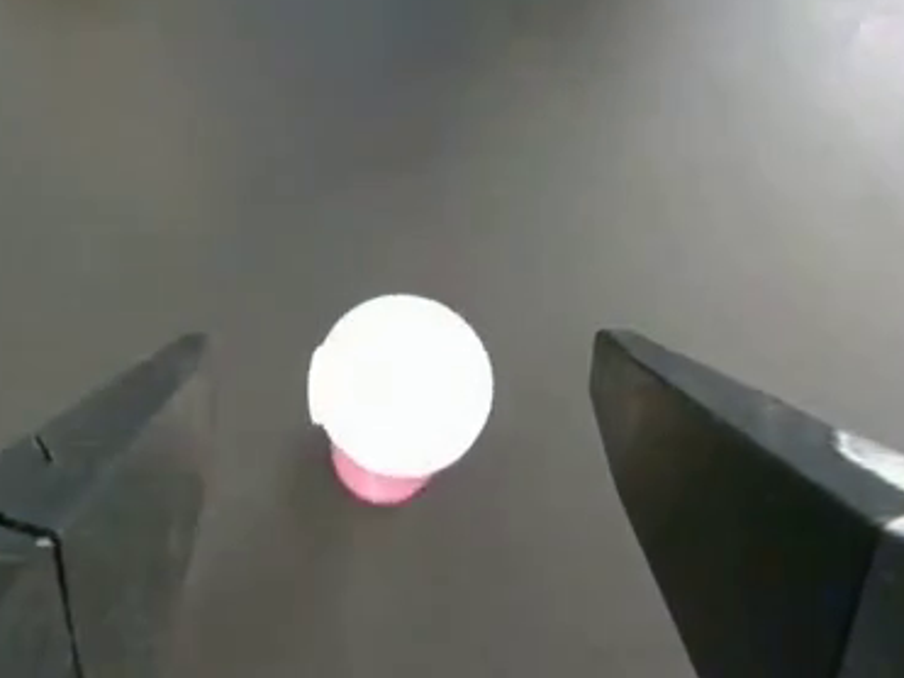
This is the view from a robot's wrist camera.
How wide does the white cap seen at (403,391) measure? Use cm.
I'd put it at 2.7cm.
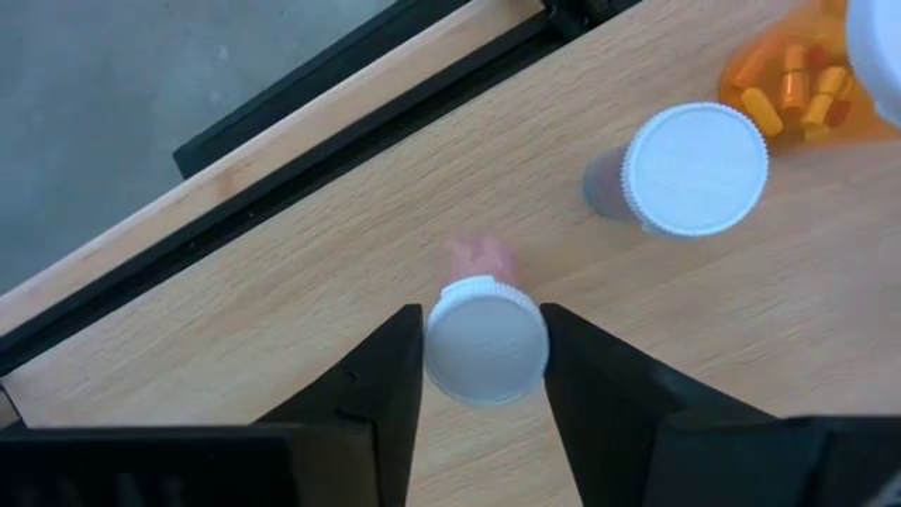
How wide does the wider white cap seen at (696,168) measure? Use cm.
I'd put it at 2.8cm.
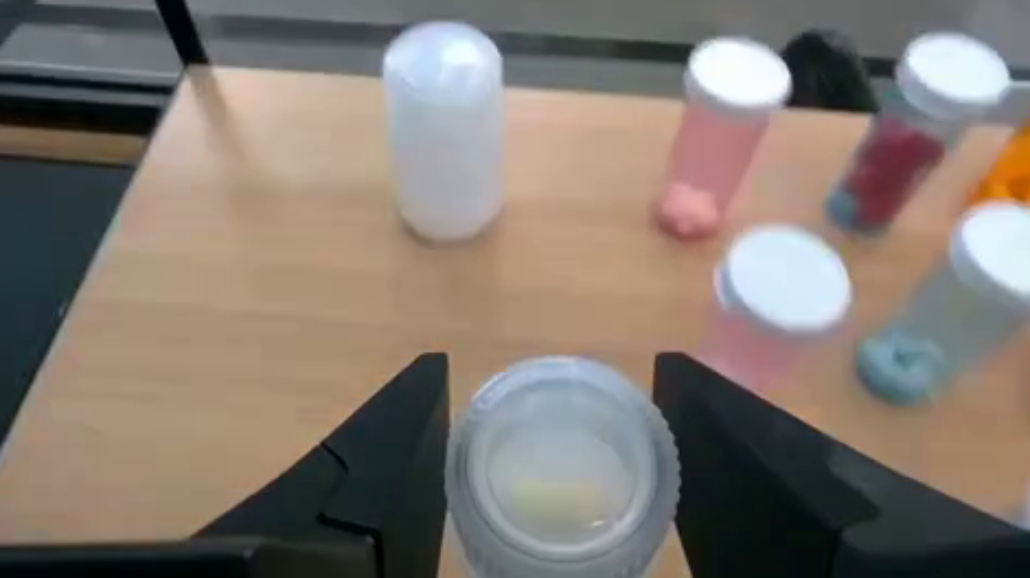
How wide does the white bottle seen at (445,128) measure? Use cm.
I'd put it at 3.2cm.
